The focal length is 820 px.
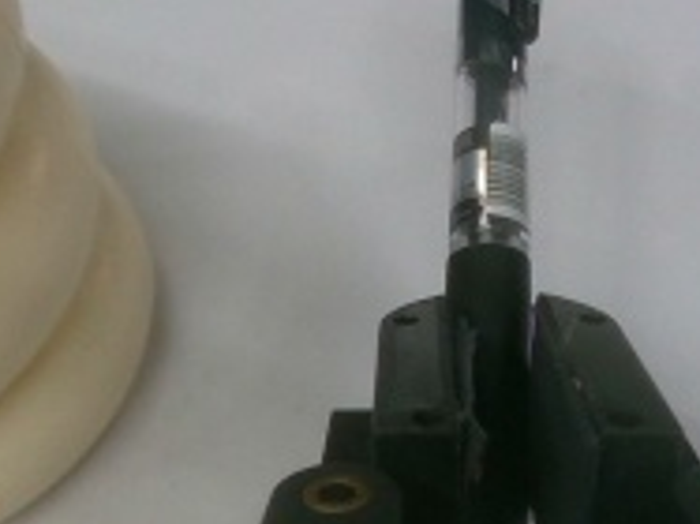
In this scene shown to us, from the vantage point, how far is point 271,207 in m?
0.206

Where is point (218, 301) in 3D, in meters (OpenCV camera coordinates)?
(-0.030, 0.009, 0.191)

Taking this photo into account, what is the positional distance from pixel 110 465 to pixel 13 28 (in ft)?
0.292

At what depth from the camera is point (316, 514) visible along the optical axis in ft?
0.222

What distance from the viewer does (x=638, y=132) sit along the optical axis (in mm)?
208

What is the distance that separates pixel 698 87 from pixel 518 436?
15.7 cm

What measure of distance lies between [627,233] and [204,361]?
0.336ft

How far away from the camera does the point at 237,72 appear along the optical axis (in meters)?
0.235

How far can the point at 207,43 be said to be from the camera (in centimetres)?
24.3

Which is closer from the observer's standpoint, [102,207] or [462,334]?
[462,334]

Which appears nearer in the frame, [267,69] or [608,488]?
[608,488]

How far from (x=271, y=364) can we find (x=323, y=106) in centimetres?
7.8

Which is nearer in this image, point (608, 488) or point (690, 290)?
point (608, 488)

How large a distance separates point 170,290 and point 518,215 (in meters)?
0.108

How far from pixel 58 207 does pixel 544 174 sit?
0.117m

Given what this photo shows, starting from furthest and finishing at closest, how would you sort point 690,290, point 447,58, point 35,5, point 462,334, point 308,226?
point 35,5 → point 447,58 → point 308,226 → point 690,290 → point 462,334

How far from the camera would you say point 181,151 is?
21.9 cm

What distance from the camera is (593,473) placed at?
0.233ft

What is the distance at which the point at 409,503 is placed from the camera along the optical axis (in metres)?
0.075

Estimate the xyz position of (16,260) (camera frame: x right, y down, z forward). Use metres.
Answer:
(-0.051, 0.000, 0.129)

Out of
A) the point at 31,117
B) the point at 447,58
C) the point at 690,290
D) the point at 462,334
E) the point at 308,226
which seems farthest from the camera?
the point at 447,58

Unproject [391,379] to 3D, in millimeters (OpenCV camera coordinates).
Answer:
(4, 12, 84)

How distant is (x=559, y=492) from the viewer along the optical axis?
7.9 cm
